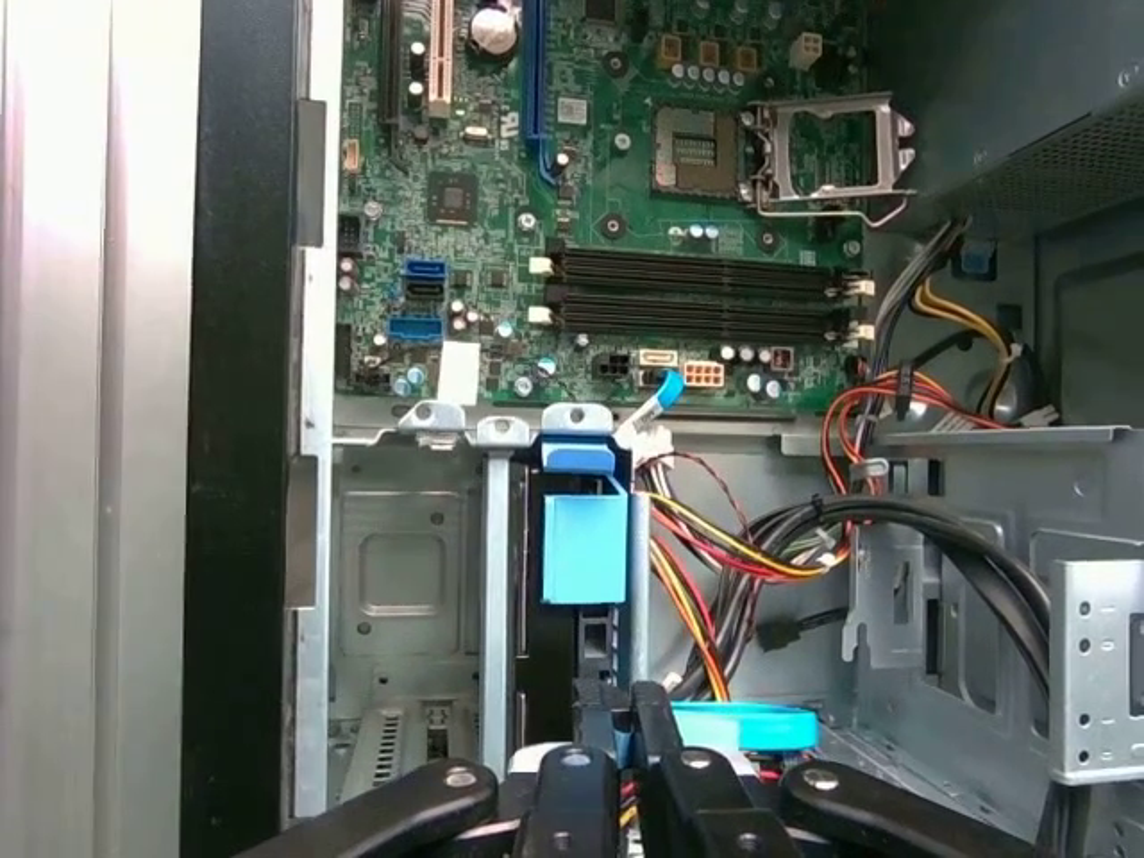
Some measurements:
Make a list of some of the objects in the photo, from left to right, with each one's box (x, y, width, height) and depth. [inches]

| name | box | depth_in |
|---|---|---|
| green motherboard | [336, 0, 535, 415] | 12.3 |
| blue plastic latch | [542, 493, 87, 111] | 6.7 |
| blue plastic latch | [542, 440, 73, 35] | 6.5 |
| black cable bundle | [670, 509, 118, 192] | 11.0 |
| metal CPU socket bracket | [742, 93, 173, 136] | 12.8 |
| black cable bundle | [753, 495, 337, 363] | 9.5 |
| black cable bundle | [856, 220, 113, 232] | 12.9 |

